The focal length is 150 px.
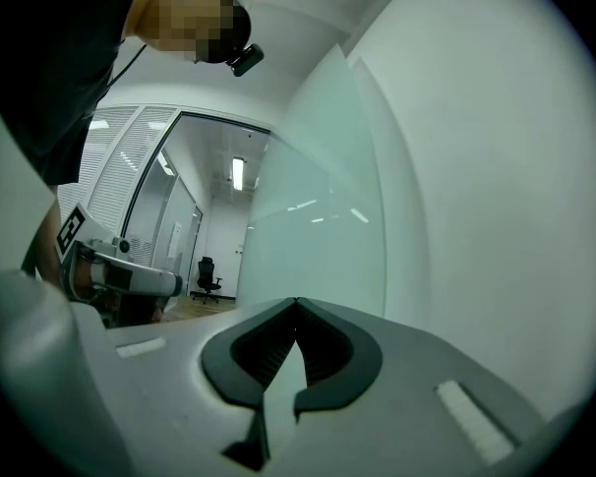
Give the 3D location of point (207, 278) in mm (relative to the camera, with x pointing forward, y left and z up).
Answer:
(3378, 2286, -1035)

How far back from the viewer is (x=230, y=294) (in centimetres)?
386.6

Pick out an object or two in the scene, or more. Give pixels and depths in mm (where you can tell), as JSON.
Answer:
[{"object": "pane", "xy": [309, 209]}, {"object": "black chair", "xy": [208, 276], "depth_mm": 3429}]

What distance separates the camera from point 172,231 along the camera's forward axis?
198.0 cm

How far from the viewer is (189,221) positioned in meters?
2.661

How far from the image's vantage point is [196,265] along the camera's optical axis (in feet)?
11.483

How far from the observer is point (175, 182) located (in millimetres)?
1702

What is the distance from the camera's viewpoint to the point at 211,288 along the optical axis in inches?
126.78

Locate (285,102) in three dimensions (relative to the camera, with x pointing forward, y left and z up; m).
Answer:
(1.038, 0.117, 1.218)

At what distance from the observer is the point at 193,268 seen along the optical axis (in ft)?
11.337

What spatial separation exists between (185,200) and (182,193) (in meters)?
0.221

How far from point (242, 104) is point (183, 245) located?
2764 millimetres

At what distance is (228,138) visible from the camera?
7.905 feet
